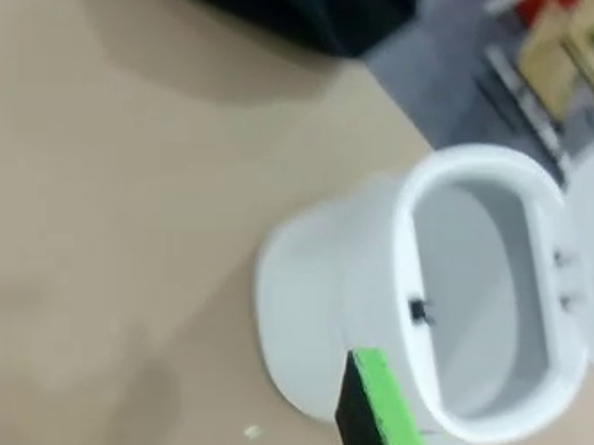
Give me the difference in range between the spot at pixel (270, 43) and the spot at pixel (337, 243), the first being farther. -> 11.0 cm.
is the spot at pixel (178, 273) closer than 47 cm to the camera
Yes or no? -> Yes.
How much more remote from the camera is the spot at pixel (541, 440) than the white bin at pixel (359, 288)? -> 16.8 cm.
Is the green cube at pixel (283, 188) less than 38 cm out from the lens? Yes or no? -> I don't see a green cube.
